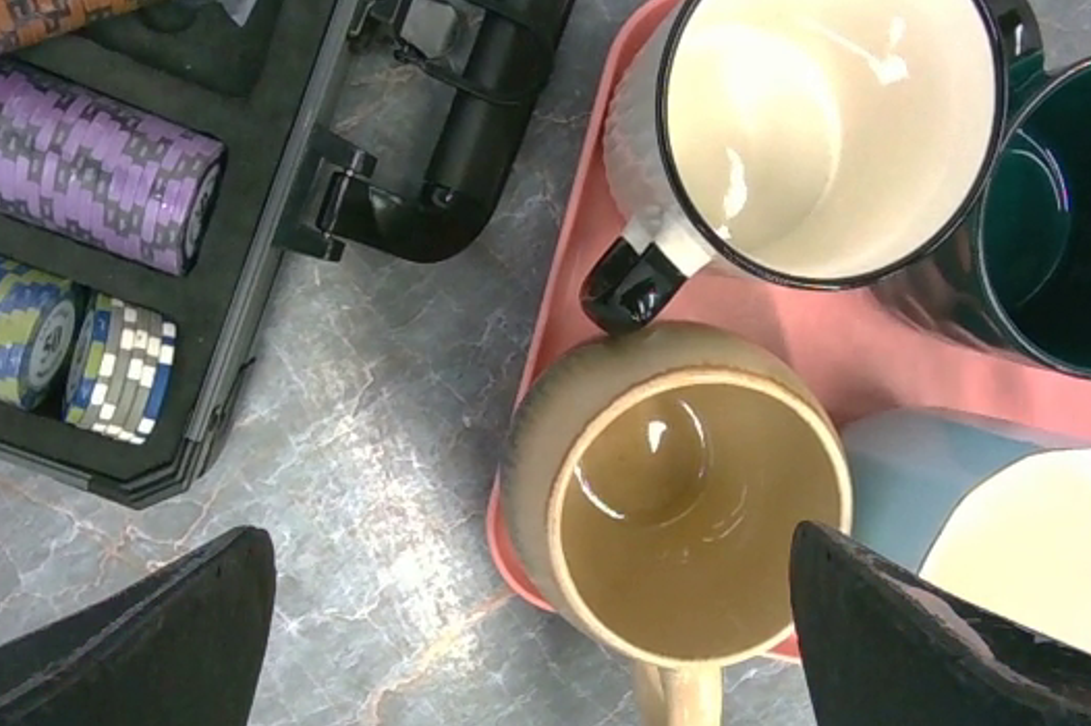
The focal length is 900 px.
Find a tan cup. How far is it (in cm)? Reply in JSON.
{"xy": [675, 457], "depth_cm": 31.6}
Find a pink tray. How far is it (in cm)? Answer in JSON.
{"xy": [907, 370], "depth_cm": 33.3}
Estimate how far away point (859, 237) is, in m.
0.253
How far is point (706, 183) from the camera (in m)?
0.306
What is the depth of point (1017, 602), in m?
0.230
